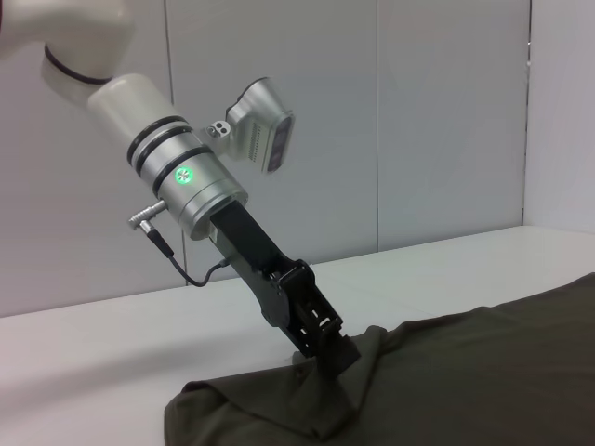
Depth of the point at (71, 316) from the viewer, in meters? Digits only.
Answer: 0.759
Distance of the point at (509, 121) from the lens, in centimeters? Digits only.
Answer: 121.7
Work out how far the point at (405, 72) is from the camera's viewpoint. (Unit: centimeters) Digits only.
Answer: 106.1
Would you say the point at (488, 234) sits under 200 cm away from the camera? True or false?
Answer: true
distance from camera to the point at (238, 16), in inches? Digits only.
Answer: 34.7
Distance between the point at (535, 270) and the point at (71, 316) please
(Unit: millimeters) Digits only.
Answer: 694
